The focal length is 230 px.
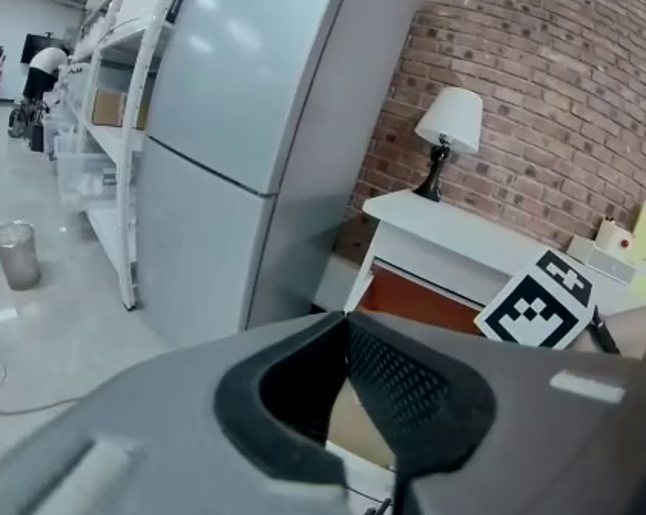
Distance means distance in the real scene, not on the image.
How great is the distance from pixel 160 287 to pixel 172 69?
63.2 cm

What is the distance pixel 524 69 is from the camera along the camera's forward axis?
46.5cm

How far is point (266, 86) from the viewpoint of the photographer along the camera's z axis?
1.040 feet

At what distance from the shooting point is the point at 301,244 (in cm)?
65.2

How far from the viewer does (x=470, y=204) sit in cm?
72.5

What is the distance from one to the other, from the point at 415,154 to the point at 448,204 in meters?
0.228

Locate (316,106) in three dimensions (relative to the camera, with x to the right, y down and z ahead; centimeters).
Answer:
(-1.7, -28.5, 38.0)

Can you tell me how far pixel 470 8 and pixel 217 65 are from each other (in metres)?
0.961

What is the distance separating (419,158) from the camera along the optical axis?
754 millimetres

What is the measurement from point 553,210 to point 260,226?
952 millimetres

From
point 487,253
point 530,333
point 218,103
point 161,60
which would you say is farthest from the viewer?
point 161,60

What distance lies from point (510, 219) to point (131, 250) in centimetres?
135.1

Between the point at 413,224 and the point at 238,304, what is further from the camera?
the point at 238,304

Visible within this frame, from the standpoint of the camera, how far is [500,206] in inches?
26.63

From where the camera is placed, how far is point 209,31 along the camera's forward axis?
1.079ft

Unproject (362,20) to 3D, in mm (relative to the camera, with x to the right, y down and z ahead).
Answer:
(76, -499, 327)

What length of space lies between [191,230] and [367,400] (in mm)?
535

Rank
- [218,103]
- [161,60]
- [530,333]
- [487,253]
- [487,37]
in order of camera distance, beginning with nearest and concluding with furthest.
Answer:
[530,333] < [487,253] < [218,103] < [161,60] < [487,37]

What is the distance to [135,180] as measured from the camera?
1.969ft

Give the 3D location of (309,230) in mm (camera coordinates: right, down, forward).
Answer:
(-40, -75, 654)

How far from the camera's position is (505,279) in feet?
0.977

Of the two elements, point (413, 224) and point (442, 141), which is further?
point (442, 141)

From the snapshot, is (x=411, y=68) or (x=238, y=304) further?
(x=411, y=68)
